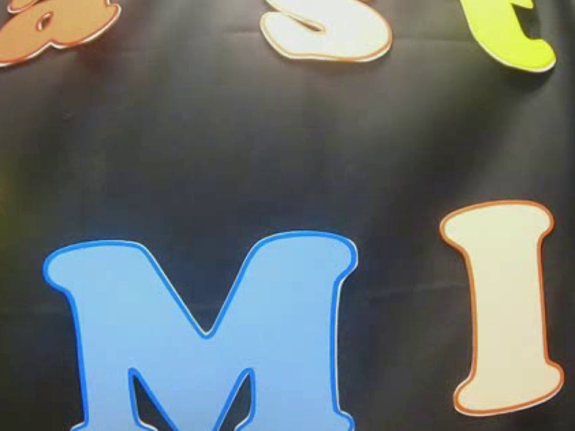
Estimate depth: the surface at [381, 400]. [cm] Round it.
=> 44 centimeters
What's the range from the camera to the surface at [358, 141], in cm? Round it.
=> 53 centimeters
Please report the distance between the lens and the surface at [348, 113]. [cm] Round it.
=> 54 centimeters
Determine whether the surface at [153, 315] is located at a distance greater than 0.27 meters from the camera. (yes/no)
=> yes
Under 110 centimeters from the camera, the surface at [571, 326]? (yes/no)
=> yes
